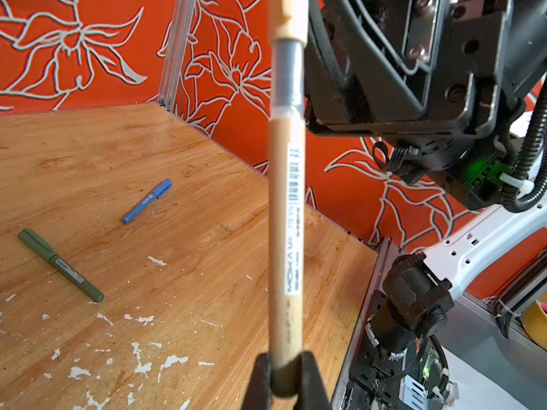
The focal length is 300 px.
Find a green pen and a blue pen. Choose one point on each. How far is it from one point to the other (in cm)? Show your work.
Green pen: at (30, 238), depth ≈ 38.0 cm
Blue pen: at (165, 184), depth ≈ 57.1 cm
Offset across the image ≈ 11.8 cm
Depth offset = 57.1 − 38.0 = 19.1 cm
Distance = √(offset across the image² + depth offset²) = √(11.8² + 19.1²) = 22.5 cm
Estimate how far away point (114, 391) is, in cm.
30.1
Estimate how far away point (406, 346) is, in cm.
45.9
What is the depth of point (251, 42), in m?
0.769
